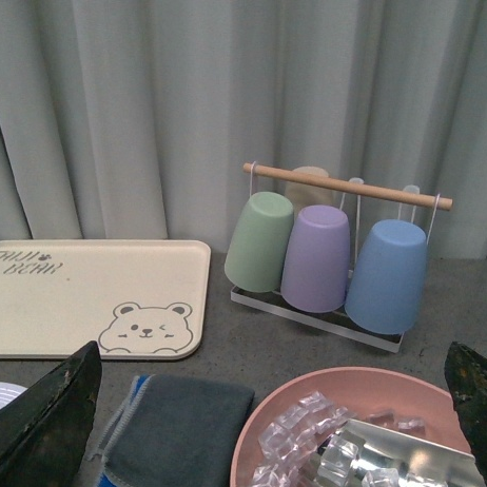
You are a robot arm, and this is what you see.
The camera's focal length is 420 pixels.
Compute the distance from the fingertips to the cup rack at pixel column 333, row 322. Use millimeters. Leave out the unit. 443
